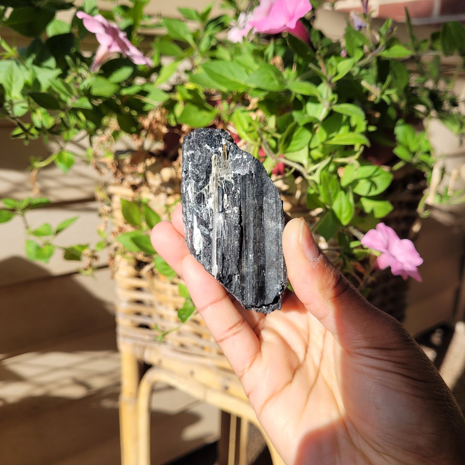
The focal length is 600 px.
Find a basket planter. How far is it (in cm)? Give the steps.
Pixel: (166, 299)
Opposite edges: (117, 294), (415, 220)
Apparent size = √((415 − 117)² + (294 − 220)²) = 307 px
Actual size ≈ 31.6 cm
Distance from the camera = focal length × actual size ÷ apparent size = 600 × 31.6 ÷ 307 = 61.8 cm
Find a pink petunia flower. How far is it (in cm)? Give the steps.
Pixel: (110, 41)
Opposite edges: (76, 14), (149, 65)
Apparent size = √((149 − 76)² + (65 − 14)²) = 89 px
Actual size ≈ 7.3 cm
Distance from the camera = focal length × actual size ÷ apparent size = 600 × 7.3 ÷ 89 = 49.2 cm
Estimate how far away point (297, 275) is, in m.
0.432
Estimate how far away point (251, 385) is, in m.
0.525
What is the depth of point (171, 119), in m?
0.588
